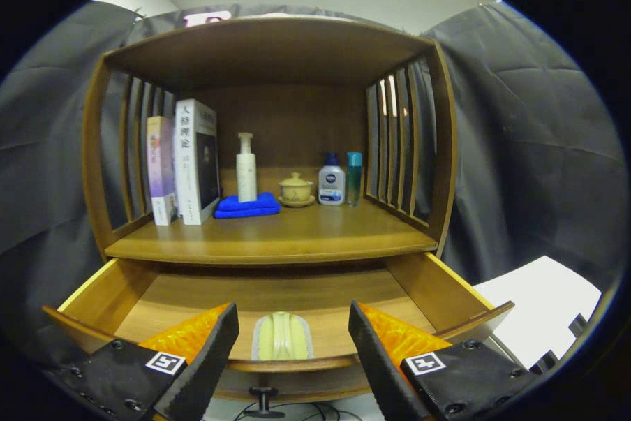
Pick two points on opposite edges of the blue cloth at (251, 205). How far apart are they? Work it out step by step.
Physical size ≈ 12.3 cm
Edges: (216, 208), (277, 203)
Size in pixels = √((277 − 216)² + (208 − 203)²) = 61 px
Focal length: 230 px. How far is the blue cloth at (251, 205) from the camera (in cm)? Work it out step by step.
Distance = focal length × physical size ÷ size in pixels = 230 × 12.3 ÷ 61 = 46.4 cm
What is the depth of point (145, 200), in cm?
39.4
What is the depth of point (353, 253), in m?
0.286
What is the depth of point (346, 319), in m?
0.298
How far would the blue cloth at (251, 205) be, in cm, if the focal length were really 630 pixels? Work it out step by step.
Distance = focal length × physical size ÷ size in pixels = 630 × 12.3 ÷ 61 = 127.0 cm
